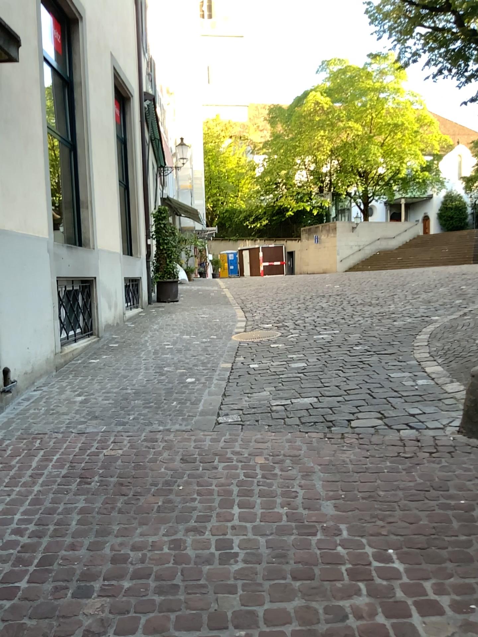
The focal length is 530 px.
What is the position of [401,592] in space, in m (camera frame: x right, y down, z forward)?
(0.62, 1.06, 2.00)

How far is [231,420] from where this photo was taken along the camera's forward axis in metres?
4.05

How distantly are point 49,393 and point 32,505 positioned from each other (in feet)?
6.41

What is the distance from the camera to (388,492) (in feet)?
9.07

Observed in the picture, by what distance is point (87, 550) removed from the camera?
7.75 ft

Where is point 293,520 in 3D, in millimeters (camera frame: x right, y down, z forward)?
(268, 1002, 2533)

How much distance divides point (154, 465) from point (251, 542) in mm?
1042

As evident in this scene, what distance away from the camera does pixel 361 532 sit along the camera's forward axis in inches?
94.6

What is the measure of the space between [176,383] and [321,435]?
173 cm

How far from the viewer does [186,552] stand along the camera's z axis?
2.31m

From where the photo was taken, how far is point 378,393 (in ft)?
14.5

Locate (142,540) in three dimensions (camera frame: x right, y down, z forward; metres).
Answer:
(-0.44, 1.05, 2.42)

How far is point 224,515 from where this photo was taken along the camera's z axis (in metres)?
2.61

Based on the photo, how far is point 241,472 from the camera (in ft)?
10.1

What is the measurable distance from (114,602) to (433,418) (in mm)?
2743

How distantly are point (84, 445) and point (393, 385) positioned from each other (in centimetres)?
259

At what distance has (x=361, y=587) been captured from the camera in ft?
6.68
